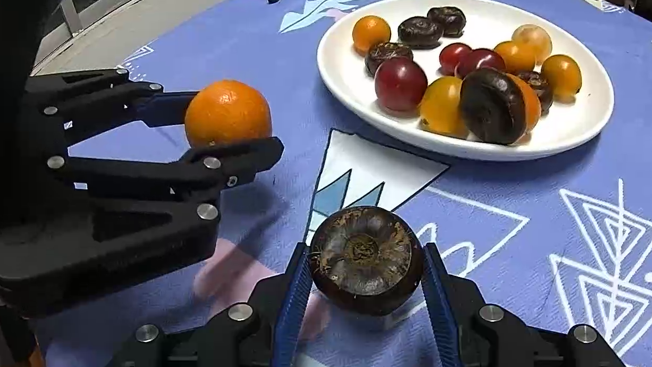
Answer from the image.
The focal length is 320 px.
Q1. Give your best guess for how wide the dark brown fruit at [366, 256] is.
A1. 0.040 m

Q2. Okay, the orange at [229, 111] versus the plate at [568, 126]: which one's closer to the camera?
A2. The orange

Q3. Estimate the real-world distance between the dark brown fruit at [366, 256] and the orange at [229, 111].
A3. 0.089 m

